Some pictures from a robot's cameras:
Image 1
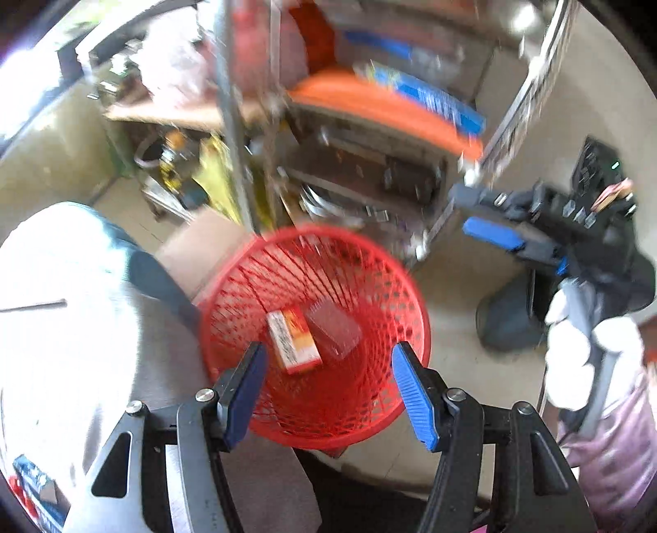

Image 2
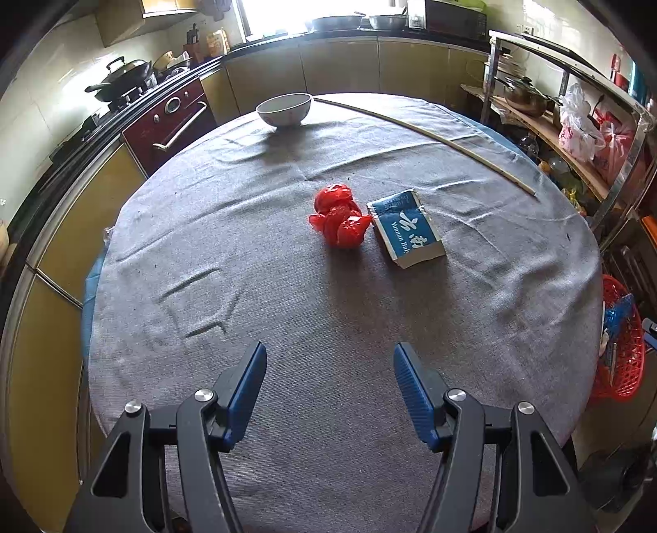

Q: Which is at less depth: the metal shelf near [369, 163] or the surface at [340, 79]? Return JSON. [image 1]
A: {"estimate": "surface at [340, 79]"}
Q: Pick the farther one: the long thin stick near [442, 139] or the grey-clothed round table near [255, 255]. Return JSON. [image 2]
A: {"estimate": "long thin stick"}
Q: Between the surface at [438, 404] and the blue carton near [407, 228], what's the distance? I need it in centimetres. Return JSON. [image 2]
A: {"estimate_cm": 18.1}
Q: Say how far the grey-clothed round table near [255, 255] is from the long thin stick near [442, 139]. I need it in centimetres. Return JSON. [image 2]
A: {"estimate_cm": 38.0}
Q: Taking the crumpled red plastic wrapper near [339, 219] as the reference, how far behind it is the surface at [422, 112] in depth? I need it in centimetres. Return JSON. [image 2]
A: {"estimate_cm": 21.2}
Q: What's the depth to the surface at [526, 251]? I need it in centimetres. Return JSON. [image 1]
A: {"estimate_cm": 19.5}
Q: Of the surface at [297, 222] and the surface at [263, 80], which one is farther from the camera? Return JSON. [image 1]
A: {"estimate": "surface at [297, 222]"}
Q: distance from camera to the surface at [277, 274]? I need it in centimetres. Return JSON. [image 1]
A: {"estimate_cm": 32.2}
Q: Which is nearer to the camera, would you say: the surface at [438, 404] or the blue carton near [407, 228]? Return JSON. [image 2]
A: {"estimate": "surface at [438, 404]"}
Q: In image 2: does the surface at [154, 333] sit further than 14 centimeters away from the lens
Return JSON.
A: {"estimate": true}
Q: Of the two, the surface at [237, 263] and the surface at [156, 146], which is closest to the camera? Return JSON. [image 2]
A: {"estimate": "surface at [237, 263]"}
